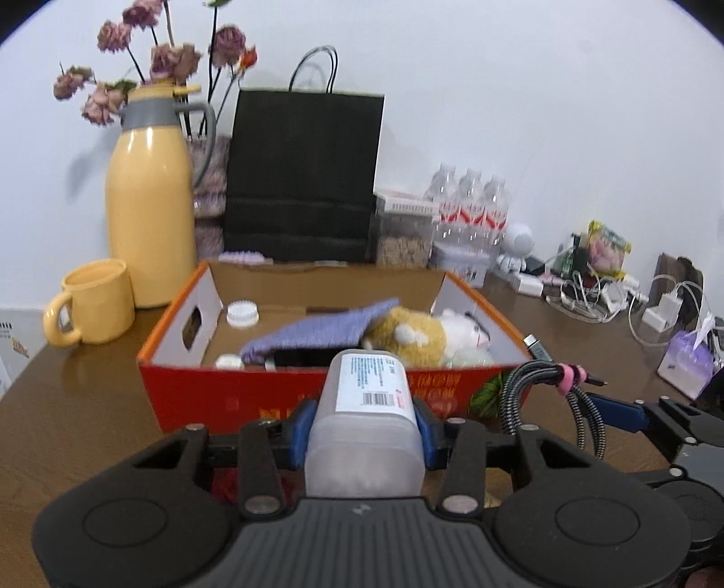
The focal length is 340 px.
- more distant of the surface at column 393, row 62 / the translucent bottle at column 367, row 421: The surface at column 393, row 62.
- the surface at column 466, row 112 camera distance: 58 cm.
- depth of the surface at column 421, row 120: 59 cm.
